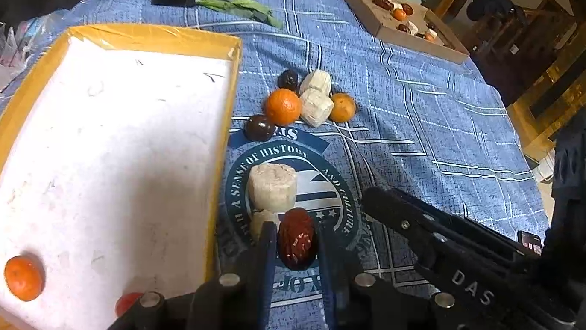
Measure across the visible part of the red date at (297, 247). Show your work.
Real size ~ 3.0 cm
Endpoints: (297, 207), (297, 270)
Size in the image = 270 - 207 = 63 px
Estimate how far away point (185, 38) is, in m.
0.248
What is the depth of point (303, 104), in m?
0.255
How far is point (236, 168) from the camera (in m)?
0.219
